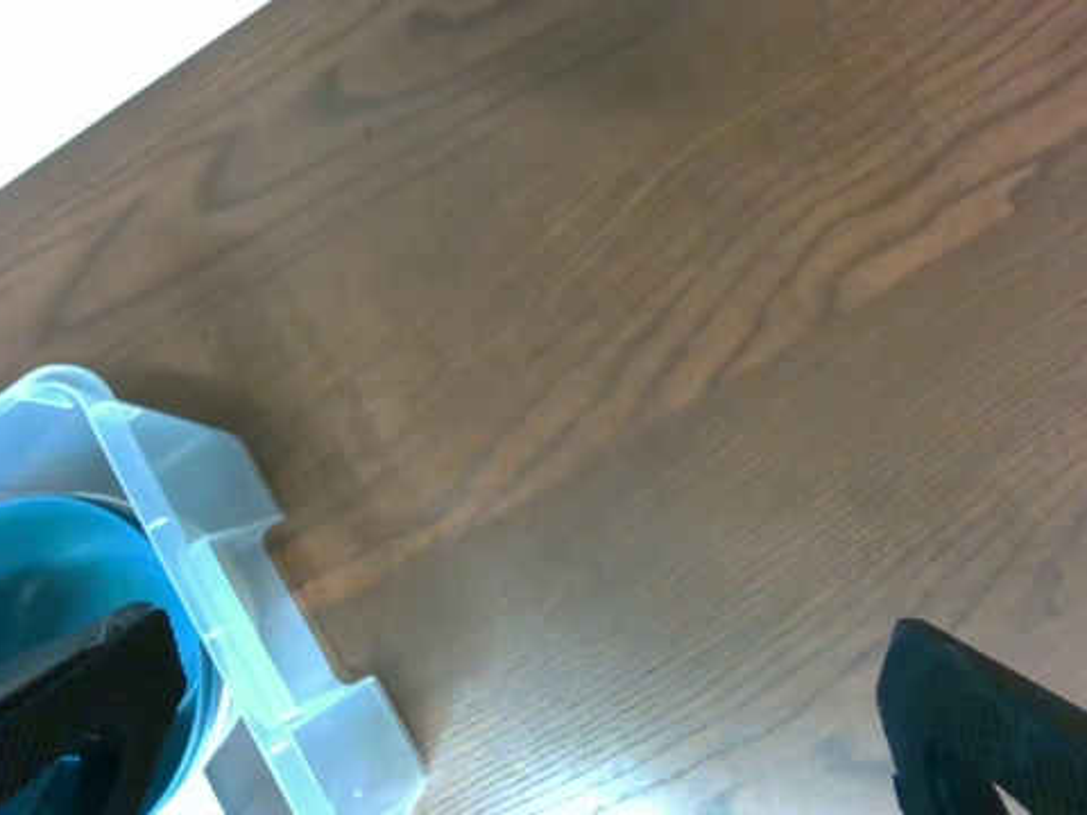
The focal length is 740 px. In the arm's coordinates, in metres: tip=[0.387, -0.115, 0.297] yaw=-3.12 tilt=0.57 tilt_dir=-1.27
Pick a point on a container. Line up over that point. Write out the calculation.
Container: at (55, 440)
Spot straight below the gripper: (621, 537)
Gap right in the image ≈ -0.260 m
Gap up in the image ≈ 0.048 m
Image right, in the arm's axes = (cos(yaw), sin(yaw)) = (cos(-3.12), sin(-3.12)) = (-1.000, -0.022)
Image up, in the arm's axes = (-sin(yaw), cos(yaw)) = (0.022, -1.000)
Move = gap right × image right + gap up × image up = -0.260 × (-1.000, -0.022) + 0.048 × (0.022, -1.000) = (0.261, -0.042) m
New position = tip + move = (0.387, -0.115) + (0.261, -0.042) = (0.648, -0.157) m
Length of the move = √(0.261² + (-0.042)²) = 0.264 m
Lined up before moving (within 0.02 m)? 0.264 ≥ 0.02, so no
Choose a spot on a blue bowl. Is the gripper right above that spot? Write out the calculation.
Blue bowl: at (44, 564)
Spot straight below the gripper: (621, 537)
Gap right in the image ≈ -0.300 m
Gap up in the image ≈ -0.016 m
Image right, in the arm's axes = (cos(yaw), sin(yaw)) = (cos(-3.12), sin(-3.12)) = (-1.000, -0.022)
Image up, in the arm's axes = (-sin(yaw), cos(yaw)) = (0.022, -1.000)
Move = gap right × image right + gap up × image up = -0.300 × (-1.000, -0.022) + (-0.016) × (0.022, -1.000) = (0.300, 0.023) m
New position = tip + move = (0.387, -0.115) + (0.300, 0.023) = (0.687, -0.092) m
Length of the move = √(0.300² + 0.023²) = 0.301 m
Lined up (within 0.02 m)? 0.301 ≥ 0.02, so no
